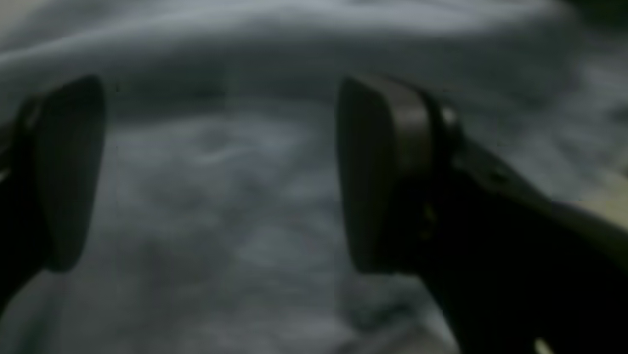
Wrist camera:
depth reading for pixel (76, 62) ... 13.5 centimetres.
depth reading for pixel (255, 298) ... 16.5 centimetres.
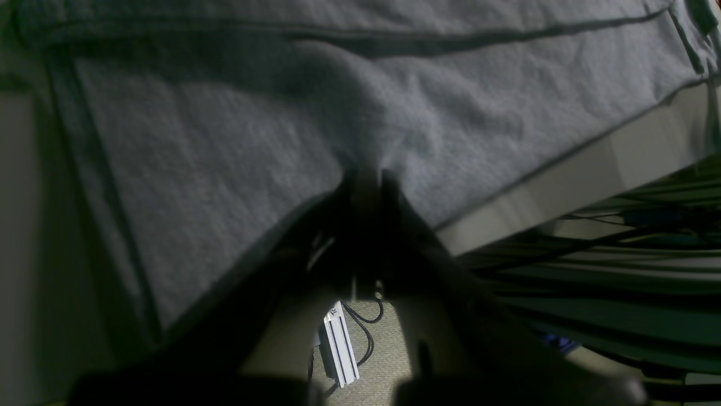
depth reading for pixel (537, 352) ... 5.3 centimetres.
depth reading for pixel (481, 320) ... 5.9 centimetres.
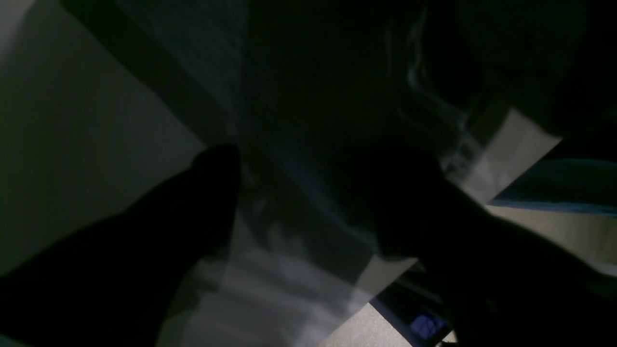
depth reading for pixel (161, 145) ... 10.8 centimetres.
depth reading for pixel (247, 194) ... 11.9 centimetres.
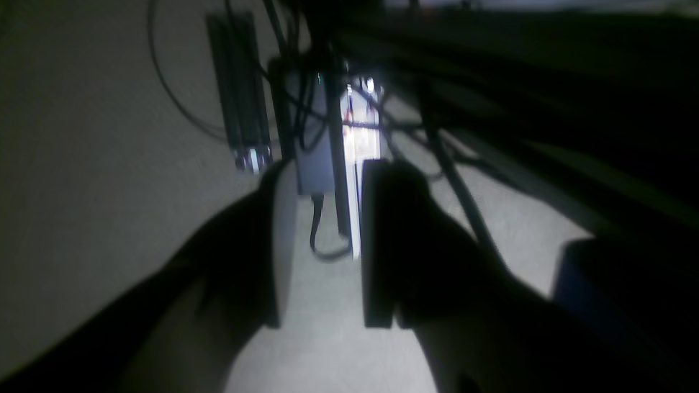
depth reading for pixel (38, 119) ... 56.1 centimetres.
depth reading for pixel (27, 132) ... 56.5 centimetres.
